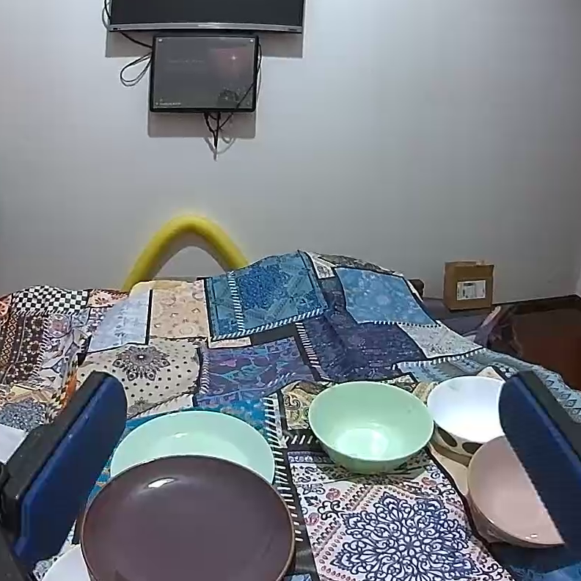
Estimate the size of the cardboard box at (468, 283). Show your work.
Actual span ≈ 19.7 cm
Opposite edges: (468, 261), (468, 309)
Span in the image = 309 − 261 = 48 px
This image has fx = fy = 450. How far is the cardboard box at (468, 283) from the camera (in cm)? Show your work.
Distance from the camera = focal length × actual span ÷ span in the image = 450 × 19.7 ÷ 48 = 184.7 cm
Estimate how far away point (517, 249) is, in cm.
215.9
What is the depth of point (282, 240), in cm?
185.1
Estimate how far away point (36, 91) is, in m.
1.435
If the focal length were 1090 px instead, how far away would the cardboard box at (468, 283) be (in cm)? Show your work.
Distance from the camera = focal length × actual span ÷ span in the image = 1090 × 19.7 ÷ 48 = 447.4 cm
